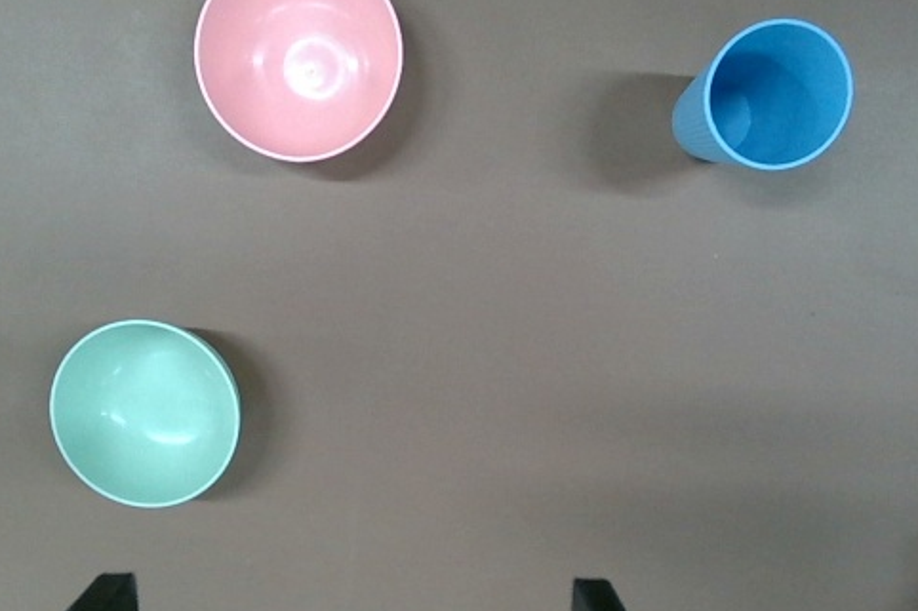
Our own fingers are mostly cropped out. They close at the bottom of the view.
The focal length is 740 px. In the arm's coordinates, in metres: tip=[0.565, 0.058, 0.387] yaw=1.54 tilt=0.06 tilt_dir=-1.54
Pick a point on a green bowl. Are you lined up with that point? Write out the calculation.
Green bowl: at (145, 400)
Spot straight below the gripper: (419, 344)
Gap right in the picture ≈ -0.209 m
Gap up in the picture ≈ -0.042 m
Picture right, in the arm's axes = (cos(yaw), sin(yaw)) = (cos(1.54), sin(1.54)) = (0.031, 1.000)
Picture up, in the arm's axes = (-sin(yaw), cos(yaw)) = (-1.000, 0.031)
Move = gap right × picture right + gap up × picture up = -0.209 × (0.031, 1.000) + (-0.042) × (-1.000, 0.031) = (0.036, -0.210) m
Target = tip + move = (0.565, 0.058) + (0.036, -0.210) = (0.601, -0.152) m
Distance to move = √(0.036² + (-0.210)²) = 0.213 m
Lined up (within 0.02 m)? 0.213 ≥ 0.02, so no
